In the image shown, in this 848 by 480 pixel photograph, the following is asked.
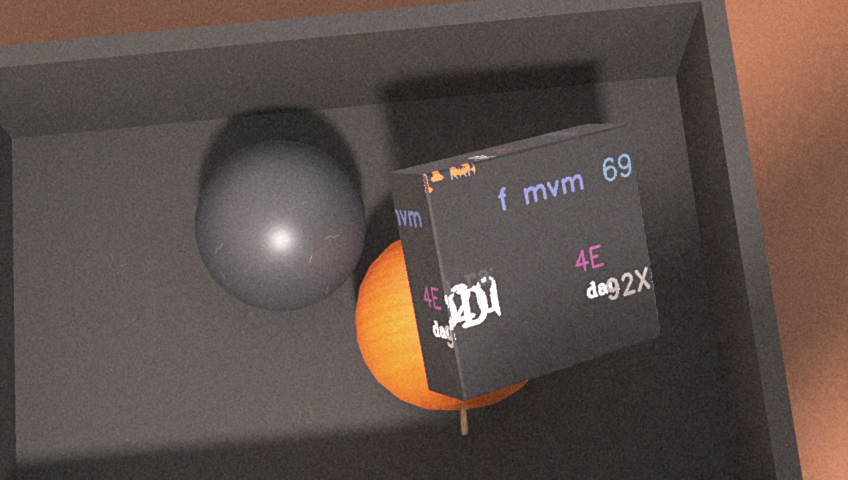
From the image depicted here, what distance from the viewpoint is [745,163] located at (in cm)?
55.6

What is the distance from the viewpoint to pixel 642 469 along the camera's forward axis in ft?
1.96

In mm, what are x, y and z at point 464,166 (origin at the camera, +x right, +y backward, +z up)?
(13, -502, 24)

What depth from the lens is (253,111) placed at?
639mm

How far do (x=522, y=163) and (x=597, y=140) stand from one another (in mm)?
31

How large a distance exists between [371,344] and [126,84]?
146mm

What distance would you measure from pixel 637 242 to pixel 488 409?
0.11 metres

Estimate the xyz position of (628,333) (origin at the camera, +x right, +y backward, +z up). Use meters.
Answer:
(0.072, -0.537, -0.033)

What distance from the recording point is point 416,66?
0.61 metres

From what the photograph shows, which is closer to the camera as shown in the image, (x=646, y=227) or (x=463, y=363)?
(x=463, y=363)

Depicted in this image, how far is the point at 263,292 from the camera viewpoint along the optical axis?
1.880 feet

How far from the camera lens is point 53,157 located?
64.0 centimetres

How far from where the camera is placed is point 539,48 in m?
0.60

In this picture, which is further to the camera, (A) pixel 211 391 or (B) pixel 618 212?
(A) pixel 211 391

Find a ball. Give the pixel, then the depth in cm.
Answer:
[280,225], 56.1 cm

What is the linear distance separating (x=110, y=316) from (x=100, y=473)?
64 millimetres

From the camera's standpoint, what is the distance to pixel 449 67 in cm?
61.3

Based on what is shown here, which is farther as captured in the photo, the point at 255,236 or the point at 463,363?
the point at 255,236
